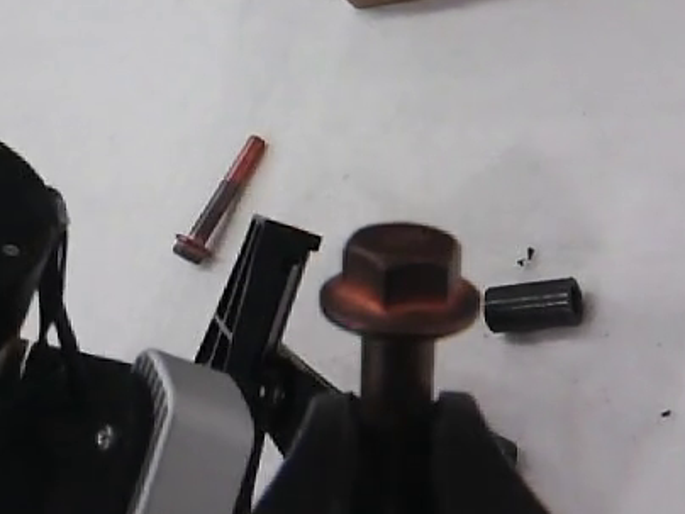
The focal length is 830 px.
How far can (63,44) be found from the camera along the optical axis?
22.53 inches

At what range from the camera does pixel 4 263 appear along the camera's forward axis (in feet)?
0.602

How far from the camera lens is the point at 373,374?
0.097 m

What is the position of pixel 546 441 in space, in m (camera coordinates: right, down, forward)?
(0.072, 0.065, 0.295)

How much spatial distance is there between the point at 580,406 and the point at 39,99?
425mm

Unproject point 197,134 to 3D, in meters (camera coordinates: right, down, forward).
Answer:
(-0.080, -0.067, 0.460)

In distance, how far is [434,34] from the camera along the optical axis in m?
0.391

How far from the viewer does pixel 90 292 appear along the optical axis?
46.1 cm

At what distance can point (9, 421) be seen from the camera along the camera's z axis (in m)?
0.212

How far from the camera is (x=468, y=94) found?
368mm

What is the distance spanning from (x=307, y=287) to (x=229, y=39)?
0.575 ft

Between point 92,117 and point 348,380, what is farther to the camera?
point 92,117

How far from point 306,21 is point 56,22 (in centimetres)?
23.5

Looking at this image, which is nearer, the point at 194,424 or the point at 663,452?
the point at 194,424

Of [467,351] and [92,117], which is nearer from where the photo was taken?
[467,351]

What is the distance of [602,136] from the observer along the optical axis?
1.063ft

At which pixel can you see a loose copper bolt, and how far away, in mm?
[219, 199], 417 mm

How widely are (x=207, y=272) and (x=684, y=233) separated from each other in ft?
0.742
